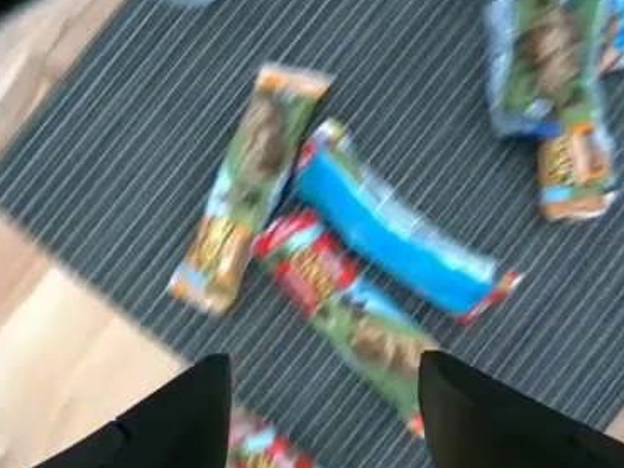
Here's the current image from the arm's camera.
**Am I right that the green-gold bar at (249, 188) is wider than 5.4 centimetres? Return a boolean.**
false

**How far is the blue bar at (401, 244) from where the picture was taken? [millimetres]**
283 millimetres

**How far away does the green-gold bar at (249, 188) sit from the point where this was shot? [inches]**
11.0 inches

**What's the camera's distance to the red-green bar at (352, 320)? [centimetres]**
28.5 centimetres

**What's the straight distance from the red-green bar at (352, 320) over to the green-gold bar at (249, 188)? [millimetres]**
86 millimetres

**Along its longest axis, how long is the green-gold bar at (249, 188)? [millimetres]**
140 millimetres

